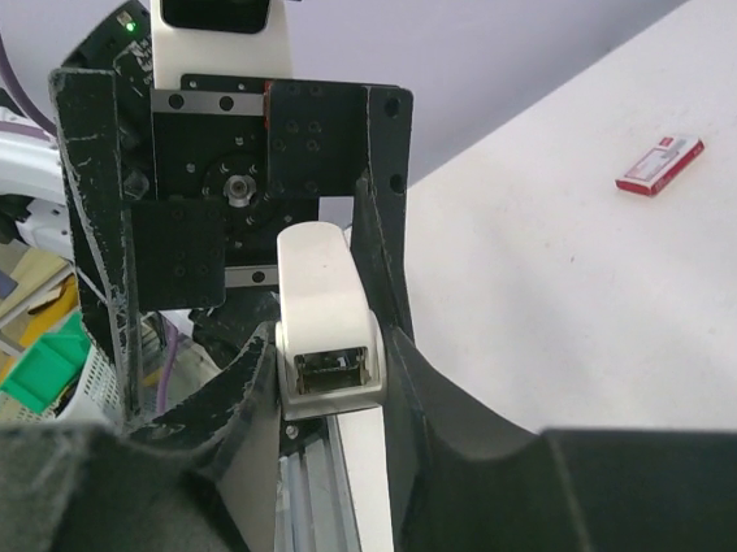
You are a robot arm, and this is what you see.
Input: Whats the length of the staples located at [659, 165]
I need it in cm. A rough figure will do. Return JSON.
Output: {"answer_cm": 8}
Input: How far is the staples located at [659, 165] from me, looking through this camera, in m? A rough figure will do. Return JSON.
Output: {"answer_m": 0.47}
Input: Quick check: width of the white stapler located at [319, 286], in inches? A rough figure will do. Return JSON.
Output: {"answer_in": 1}
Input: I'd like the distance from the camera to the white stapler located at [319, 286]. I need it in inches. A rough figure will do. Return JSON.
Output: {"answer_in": 5}
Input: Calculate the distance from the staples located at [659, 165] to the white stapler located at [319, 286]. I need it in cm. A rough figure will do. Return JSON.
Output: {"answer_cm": 46}
